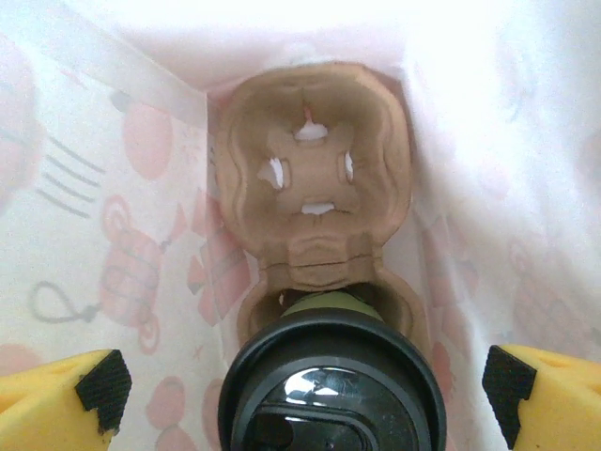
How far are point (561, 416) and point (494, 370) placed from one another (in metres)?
0.022

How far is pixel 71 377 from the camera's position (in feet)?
0.242

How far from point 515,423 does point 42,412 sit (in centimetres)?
9.7

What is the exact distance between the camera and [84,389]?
0.248 feet

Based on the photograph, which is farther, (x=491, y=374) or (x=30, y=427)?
(x=491, y=374)

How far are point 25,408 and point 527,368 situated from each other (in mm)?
97

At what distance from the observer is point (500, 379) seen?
8.8 cm

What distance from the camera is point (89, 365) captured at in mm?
80

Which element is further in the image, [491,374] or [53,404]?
[491,374]

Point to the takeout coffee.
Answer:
(333, 385)

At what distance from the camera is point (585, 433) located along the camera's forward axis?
0.208ft

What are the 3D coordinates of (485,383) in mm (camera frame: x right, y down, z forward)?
(48, 42, 95)

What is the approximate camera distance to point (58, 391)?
69mm

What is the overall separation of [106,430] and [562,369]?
0.333 ft

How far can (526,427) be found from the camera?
0.258 feet

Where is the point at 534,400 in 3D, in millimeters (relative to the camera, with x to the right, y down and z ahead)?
(48, 37, 76)

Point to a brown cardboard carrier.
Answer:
(315, 160)

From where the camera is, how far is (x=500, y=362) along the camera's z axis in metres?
0.088
